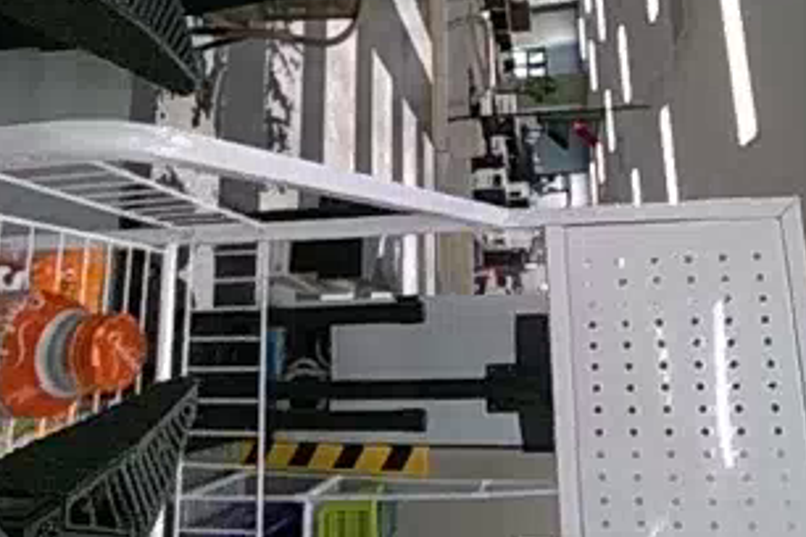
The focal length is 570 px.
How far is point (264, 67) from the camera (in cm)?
273.2
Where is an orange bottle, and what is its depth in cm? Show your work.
Location: (40, 354)
Opposite edges: (46, 293), (46, 417)
Apparent span = 417 - 293 = 124 px
Actual span ≈ 6.0 cm
Distance from the camera = focal length * actual span / apparent span = 570 * 6.0 / 124 = 27.6 cm
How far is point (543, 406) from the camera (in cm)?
133.6
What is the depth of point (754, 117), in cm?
377.6
